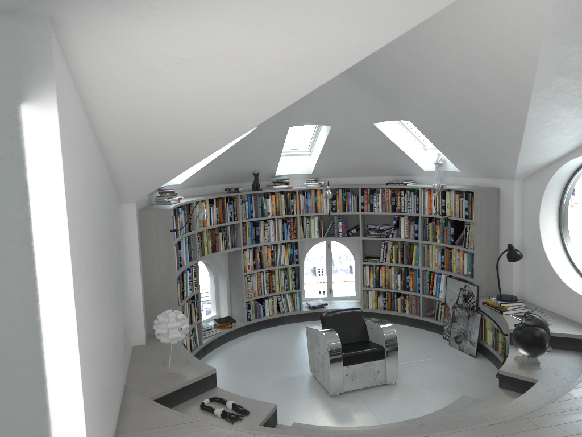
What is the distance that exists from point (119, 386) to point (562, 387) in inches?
145

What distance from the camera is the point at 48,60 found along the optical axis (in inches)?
93.4

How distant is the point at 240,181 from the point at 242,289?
5.19 ft

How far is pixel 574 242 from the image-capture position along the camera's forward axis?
21.9 meters

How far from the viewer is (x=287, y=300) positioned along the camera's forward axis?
7.64 metres

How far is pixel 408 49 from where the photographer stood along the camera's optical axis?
4238 millimetres

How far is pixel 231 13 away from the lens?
8.24 ft

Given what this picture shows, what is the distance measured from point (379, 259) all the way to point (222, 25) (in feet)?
18.4

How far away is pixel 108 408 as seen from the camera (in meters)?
3.36

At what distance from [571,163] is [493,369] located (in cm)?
249

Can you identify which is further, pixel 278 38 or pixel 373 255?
pixel 373 255

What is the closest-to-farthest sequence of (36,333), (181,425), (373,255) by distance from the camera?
(36,333) < (181,425) < (373,255)

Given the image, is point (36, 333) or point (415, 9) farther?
point (415, 9)

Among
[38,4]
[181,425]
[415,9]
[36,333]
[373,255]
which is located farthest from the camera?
[373,255]

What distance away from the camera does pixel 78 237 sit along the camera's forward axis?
2.69 meters

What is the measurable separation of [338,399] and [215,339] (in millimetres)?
2141

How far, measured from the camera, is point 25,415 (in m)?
2.50

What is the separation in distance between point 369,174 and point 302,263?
70.7 inches

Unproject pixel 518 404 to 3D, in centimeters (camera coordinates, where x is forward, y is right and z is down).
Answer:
(407, 183, 162)

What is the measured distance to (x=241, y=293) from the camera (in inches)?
285

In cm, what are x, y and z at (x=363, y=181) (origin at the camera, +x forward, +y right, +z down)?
(779, 112, -33)

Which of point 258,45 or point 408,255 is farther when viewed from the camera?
point 408,255

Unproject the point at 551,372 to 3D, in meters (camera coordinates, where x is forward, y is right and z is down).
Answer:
(4.59, 2.37, 1.54)
